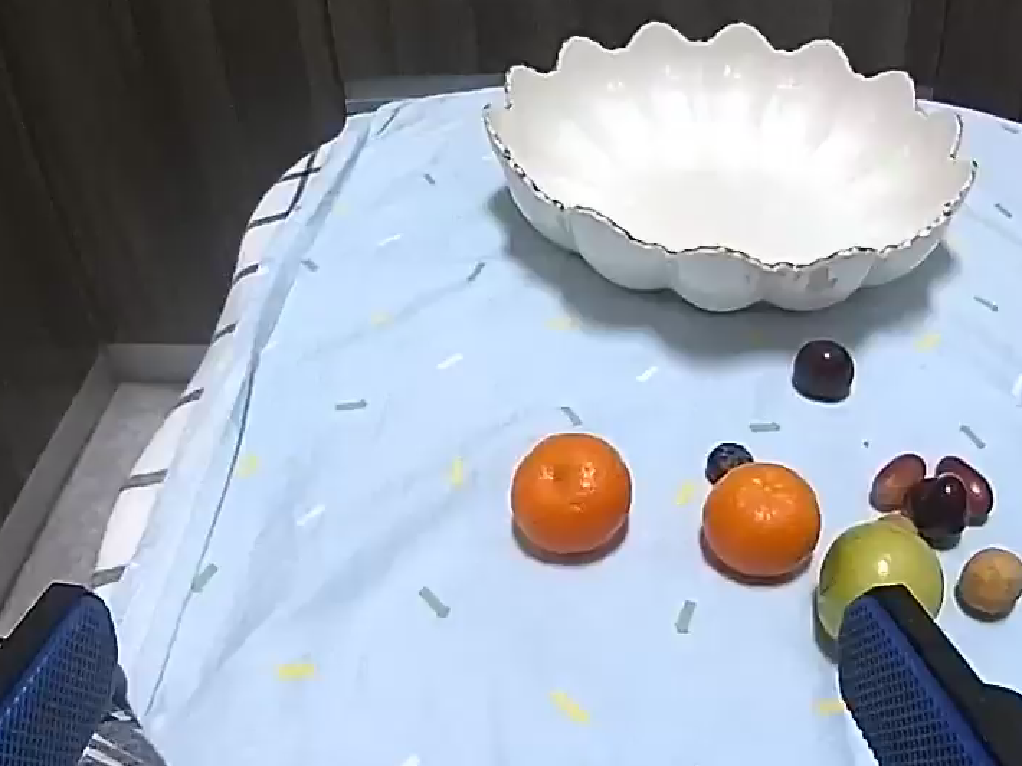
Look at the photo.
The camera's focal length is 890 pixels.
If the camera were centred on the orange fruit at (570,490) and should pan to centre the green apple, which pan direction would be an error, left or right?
Left.
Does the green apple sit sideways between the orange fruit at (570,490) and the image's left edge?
No.
